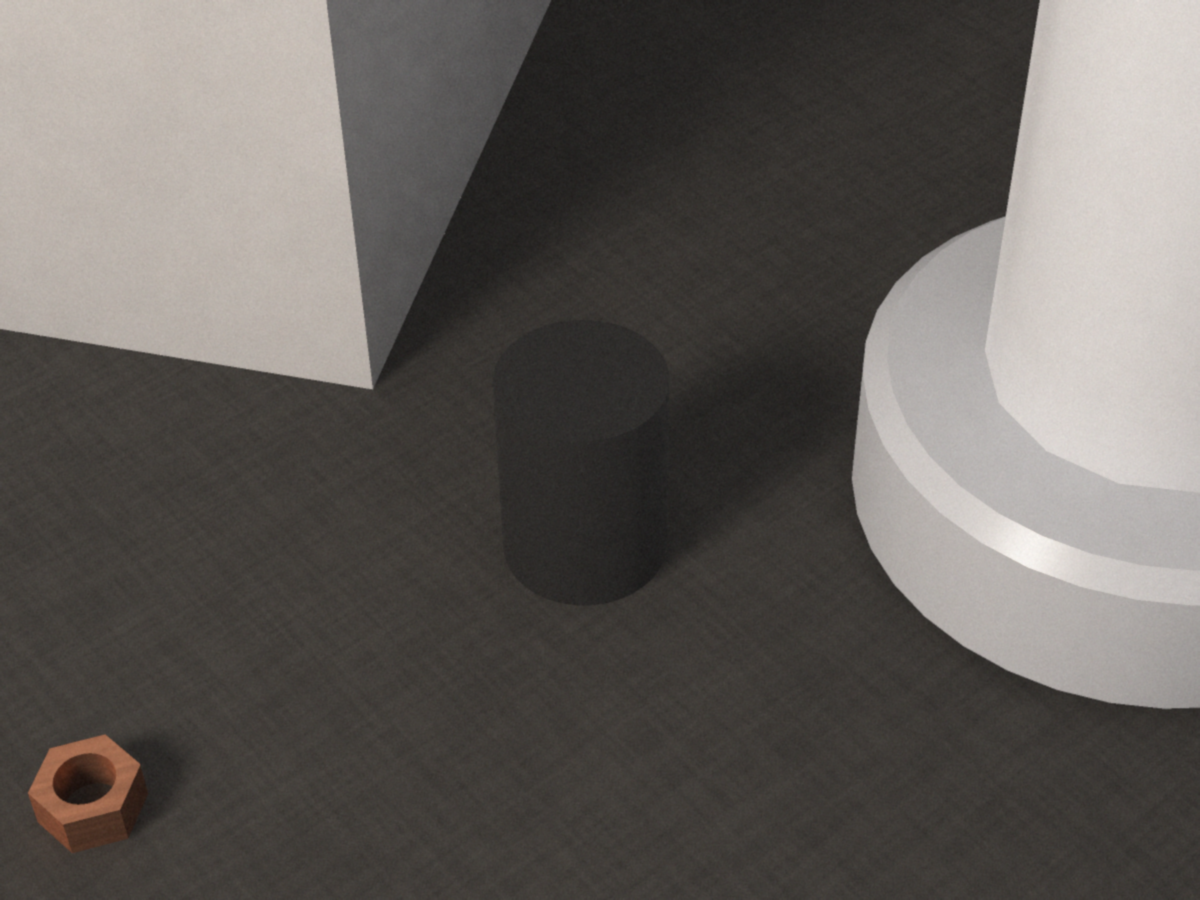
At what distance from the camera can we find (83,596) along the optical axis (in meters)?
0.392

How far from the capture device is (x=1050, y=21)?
12.86 inches

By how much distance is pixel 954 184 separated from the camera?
47.4 cm

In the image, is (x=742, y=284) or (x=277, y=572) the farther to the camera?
(x=742, y=284)

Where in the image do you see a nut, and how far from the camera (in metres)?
(79, 773), 0.360 metres

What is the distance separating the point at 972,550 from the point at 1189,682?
43mm

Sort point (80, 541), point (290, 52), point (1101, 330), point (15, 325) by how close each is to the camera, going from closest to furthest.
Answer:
point (1101, 330) → point (290, 52) → point (80, 541) → point (15, 325)

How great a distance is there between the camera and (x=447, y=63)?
1.461 feet

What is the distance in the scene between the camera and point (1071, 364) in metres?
0.351

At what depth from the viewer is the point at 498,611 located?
389 millimetres

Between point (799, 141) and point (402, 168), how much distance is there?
105 mm

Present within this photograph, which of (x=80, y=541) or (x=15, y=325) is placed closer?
(x=80, y=541)

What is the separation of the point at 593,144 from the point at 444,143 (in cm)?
4.6

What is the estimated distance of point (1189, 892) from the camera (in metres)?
0.345

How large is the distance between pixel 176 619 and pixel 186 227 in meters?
0.077

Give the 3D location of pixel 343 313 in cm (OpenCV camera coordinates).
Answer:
(-5.0, -2.7, 41.7)

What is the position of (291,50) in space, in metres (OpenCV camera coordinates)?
(-0.054, -0.070, 0.375)

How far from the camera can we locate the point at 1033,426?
36.8 centimetres
